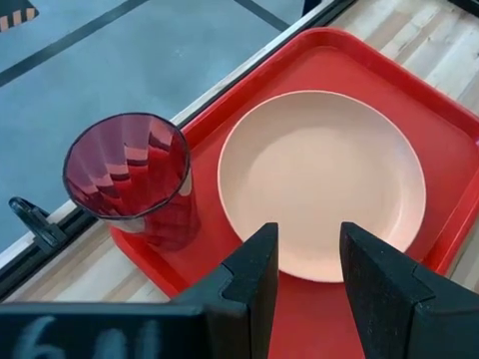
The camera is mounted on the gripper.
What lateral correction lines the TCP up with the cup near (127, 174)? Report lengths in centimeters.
Left 15.5 cm

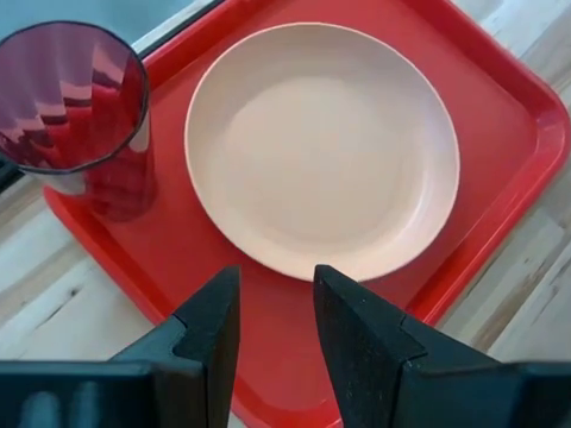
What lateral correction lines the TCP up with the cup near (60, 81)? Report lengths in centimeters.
Left 12.7 cm

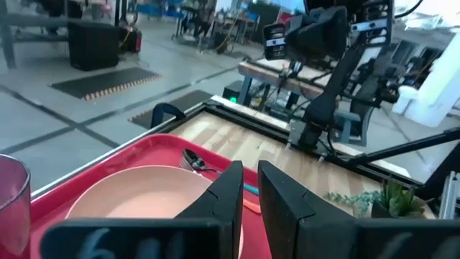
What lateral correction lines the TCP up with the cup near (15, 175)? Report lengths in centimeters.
Left 21.5 cm

